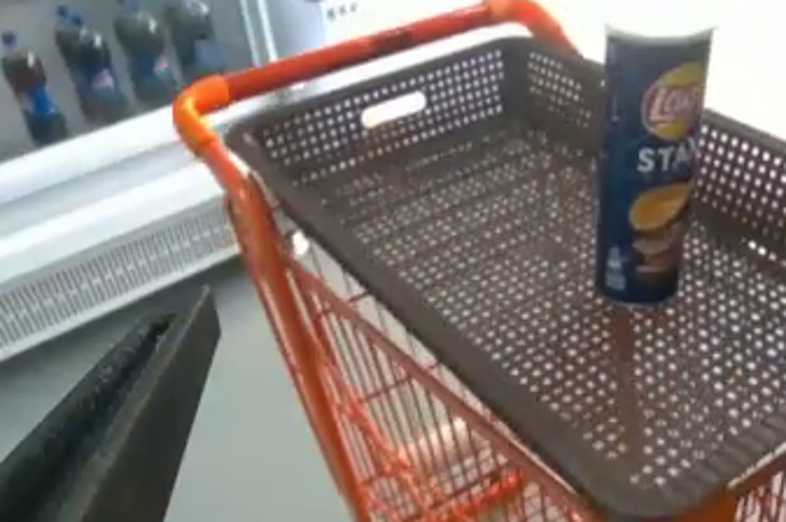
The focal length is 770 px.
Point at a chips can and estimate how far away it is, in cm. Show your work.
Location: (654, 164)
Edge pixels: (599, 165), (697, 170)
Span in the image = √((697 - 599)² + (170 - 165)²) = 98 px
Actual span ≈ 5.0 cm
Depth = focal length × actual span / span in the image = 770 × 5.0 / 98 = 39.3 cm
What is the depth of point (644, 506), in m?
0.31
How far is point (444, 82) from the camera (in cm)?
57.9
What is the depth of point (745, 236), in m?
0.48
